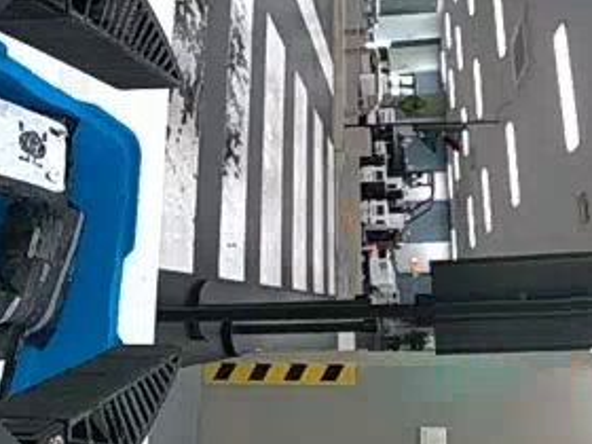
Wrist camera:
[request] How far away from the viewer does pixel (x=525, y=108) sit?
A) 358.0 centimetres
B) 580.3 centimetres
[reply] B) 580.3 centimetres
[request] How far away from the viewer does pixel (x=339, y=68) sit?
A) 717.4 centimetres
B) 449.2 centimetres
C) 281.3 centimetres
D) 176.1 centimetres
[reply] A) 717.4 centimetres
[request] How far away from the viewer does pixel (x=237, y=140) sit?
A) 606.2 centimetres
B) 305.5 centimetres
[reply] B) 305.5 centimetres
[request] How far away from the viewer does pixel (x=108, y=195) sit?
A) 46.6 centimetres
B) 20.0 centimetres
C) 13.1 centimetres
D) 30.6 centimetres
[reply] A) 46.6 centimetres
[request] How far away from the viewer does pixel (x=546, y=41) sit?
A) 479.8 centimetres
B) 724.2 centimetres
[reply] A) 479.8 centimetres
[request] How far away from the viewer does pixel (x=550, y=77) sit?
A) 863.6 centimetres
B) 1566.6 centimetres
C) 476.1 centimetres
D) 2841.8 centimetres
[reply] C) 476.1 centimetres
